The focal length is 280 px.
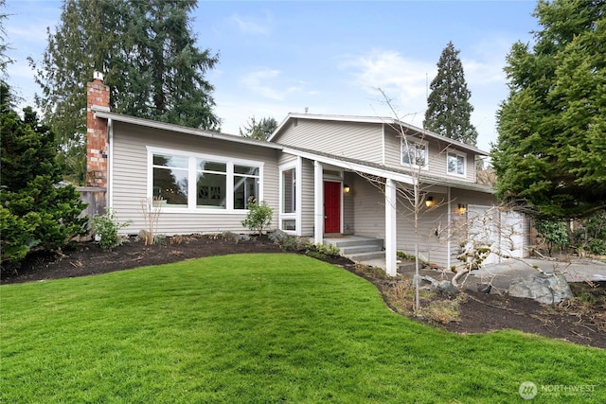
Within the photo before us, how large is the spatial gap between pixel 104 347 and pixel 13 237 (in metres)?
4.11

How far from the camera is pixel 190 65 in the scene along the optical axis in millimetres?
19531

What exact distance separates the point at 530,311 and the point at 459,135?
2503 centimetres

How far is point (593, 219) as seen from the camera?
9922mm

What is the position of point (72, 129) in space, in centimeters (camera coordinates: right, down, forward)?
(-1369, -433, 1691)

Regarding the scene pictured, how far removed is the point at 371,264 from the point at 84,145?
18650mm

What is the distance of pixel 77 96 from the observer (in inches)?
669

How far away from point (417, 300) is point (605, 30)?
533cm

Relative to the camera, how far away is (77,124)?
55.3ft

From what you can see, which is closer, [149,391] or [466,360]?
[149,391]

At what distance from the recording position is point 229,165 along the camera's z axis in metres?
9.74

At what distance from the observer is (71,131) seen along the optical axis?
55.5 ft

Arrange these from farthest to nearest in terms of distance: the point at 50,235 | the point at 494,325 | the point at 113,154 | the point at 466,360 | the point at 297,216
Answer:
the point at 297,216 > the point at 113,154 > the point at 50,235 > the point at 494,325 > the point at 466,360

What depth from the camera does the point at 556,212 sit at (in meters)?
5.38

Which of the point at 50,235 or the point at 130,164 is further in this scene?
the point at 130,164

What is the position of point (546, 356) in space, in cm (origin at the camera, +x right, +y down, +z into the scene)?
(263, 167, 308)

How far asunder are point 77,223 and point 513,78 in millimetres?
9962

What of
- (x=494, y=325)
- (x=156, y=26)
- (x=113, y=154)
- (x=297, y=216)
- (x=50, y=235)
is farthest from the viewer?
(x=156, y=26)

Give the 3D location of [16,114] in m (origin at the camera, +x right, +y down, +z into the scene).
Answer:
(-5.93, -1.80, 5.89)

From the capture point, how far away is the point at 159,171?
28.2 ft

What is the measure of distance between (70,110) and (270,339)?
67.2 ft

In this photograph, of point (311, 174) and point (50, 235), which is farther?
point (311, 174)

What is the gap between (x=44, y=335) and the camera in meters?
3.15
